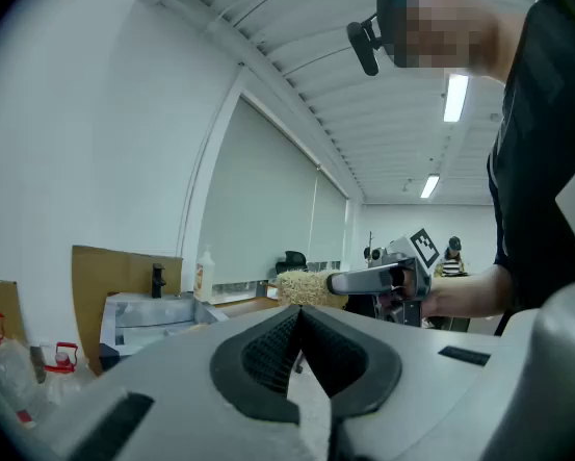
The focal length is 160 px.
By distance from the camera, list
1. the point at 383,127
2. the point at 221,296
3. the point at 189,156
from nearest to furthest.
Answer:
the point at 189,156 < the point at 221,296 < the point at 383,127

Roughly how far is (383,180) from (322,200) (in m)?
1.891

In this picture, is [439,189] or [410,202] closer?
[439,189]

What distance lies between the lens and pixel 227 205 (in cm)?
134.8

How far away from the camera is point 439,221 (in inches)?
124.79

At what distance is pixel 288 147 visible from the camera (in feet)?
6.714

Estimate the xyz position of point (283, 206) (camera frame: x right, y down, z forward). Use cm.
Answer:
(-5.4, -30.4, 196.7)

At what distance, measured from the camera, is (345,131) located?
2.198 meters

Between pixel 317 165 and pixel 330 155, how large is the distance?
0.292 meters

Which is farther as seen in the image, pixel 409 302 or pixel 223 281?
pixel 223 281

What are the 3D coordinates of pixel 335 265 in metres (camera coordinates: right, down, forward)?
(1.075, 0.807, 3.394)

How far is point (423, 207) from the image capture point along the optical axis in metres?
3.478

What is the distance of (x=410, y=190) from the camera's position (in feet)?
11.358

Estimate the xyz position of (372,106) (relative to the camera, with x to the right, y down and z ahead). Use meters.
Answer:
(1.113, -1.661, 1.577)

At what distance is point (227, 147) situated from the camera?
131.0cm

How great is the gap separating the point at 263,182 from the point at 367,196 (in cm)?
395.6

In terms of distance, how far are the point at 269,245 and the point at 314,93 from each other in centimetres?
201.1

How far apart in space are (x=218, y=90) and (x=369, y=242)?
4.073m

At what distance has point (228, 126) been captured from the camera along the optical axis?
1295 mm

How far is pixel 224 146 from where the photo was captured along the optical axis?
1284mm

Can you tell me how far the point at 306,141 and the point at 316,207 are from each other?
44.05 inches

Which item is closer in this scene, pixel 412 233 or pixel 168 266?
pixel 412 233

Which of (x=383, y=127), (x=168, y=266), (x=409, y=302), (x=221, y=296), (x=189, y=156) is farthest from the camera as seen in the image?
(x=383, y=127)
